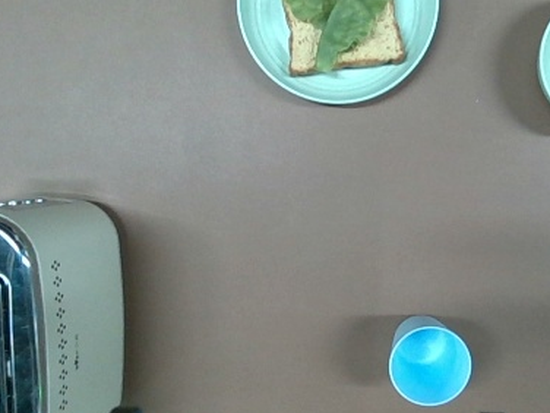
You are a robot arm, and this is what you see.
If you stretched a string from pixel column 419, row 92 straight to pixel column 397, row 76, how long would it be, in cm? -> 3.2
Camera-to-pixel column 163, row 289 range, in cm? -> 62.9
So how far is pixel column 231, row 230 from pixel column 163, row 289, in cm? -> 9.9
